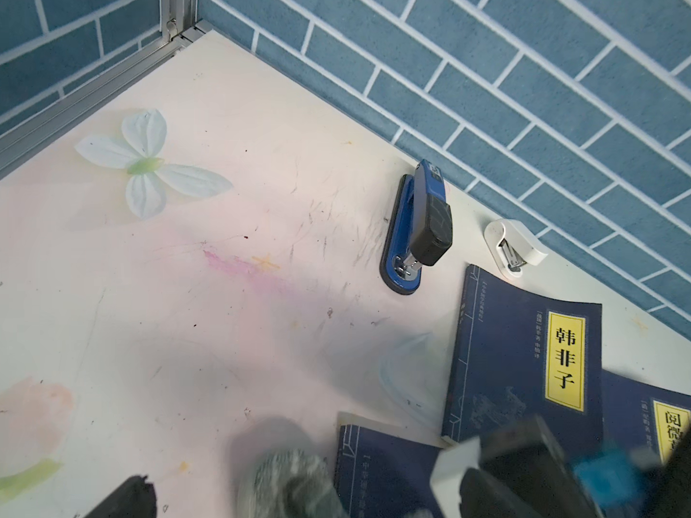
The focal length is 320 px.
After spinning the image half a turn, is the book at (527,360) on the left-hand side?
Yes
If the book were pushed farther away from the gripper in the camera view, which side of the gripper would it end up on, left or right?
Right
